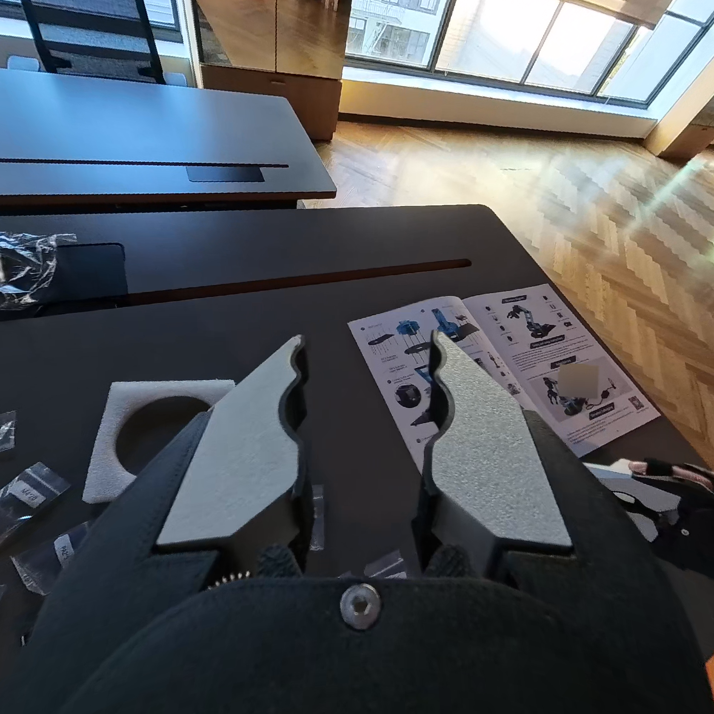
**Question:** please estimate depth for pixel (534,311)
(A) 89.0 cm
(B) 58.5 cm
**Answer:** B

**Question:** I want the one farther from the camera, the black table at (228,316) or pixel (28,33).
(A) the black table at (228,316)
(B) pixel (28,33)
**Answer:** B

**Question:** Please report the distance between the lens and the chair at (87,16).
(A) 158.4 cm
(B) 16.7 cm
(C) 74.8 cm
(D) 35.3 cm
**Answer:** A

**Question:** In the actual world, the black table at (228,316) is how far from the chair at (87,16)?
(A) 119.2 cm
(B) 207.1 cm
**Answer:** B

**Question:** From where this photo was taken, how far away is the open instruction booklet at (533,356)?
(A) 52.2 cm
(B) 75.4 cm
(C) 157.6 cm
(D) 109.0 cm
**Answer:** A

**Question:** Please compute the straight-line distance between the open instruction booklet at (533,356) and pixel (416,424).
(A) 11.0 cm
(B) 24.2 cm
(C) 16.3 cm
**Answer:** B

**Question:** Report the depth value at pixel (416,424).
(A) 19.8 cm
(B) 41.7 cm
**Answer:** B

